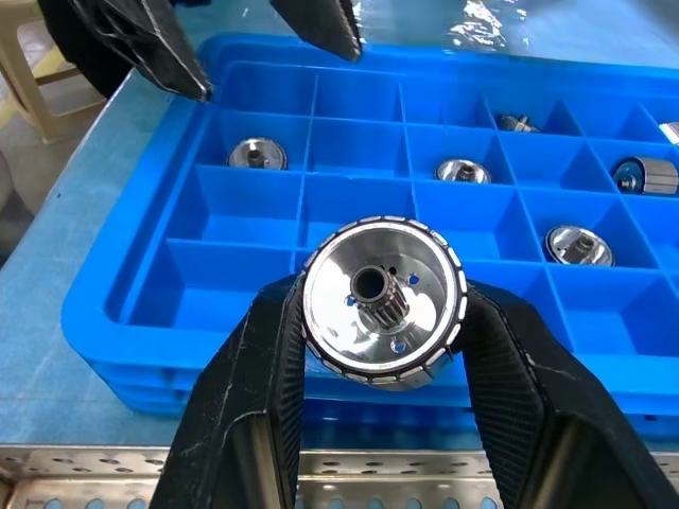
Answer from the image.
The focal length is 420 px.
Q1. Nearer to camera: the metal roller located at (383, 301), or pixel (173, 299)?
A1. The metal roller located at (383, 301).

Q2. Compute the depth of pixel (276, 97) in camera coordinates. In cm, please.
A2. 25.5 centimeters.

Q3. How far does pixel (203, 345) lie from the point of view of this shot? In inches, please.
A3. 4.7 inches.

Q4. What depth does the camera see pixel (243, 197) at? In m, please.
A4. 0.201 meters.

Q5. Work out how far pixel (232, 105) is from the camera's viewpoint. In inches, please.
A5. 9.5 inches.

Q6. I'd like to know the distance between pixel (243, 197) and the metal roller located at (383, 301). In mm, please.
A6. 134 millimeters.

